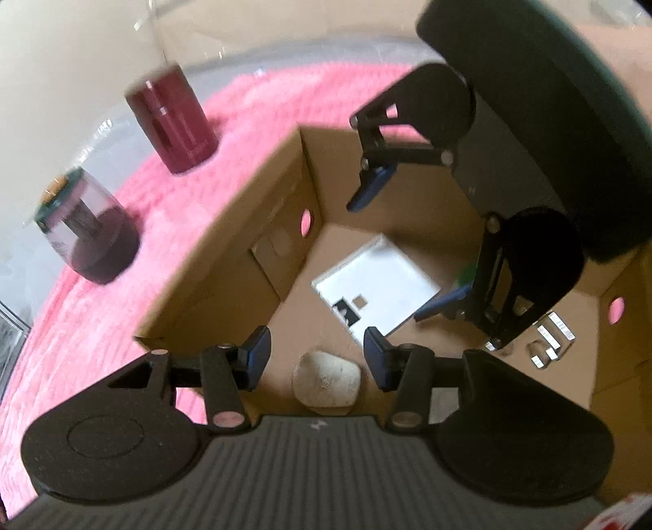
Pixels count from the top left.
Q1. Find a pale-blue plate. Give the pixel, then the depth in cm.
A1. I'd need a view that shows the pale-blue plate, and this one doesn't.

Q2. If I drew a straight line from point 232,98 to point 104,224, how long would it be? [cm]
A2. roughly 44.5 centimetres

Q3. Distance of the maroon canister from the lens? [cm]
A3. 42.8 centimetres, roughly.

